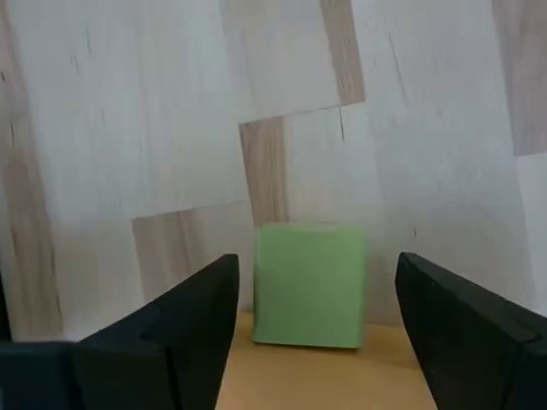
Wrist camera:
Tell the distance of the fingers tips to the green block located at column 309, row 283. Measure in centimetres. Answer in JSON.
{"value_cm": 1.8}
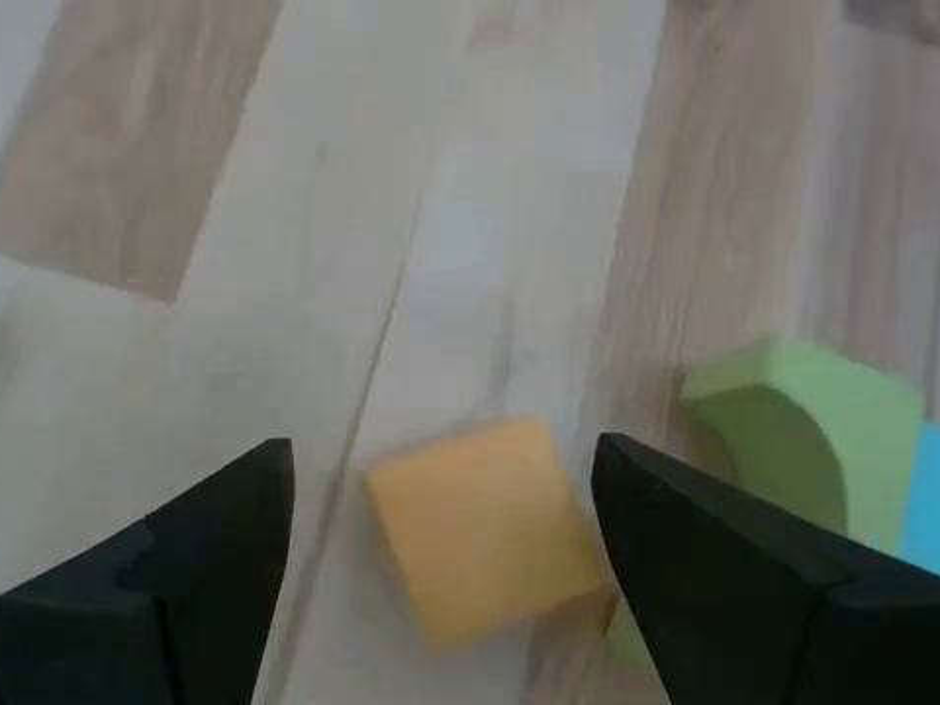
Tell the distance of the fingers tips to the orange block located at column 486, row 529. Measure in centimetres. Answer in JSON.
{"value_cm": 1.8}
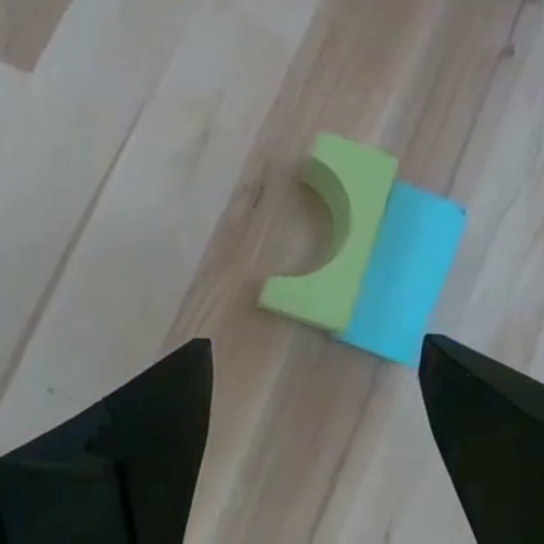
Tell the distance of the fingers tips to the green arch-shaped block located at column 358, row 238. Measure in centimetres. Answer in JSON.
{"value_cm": 6.0}
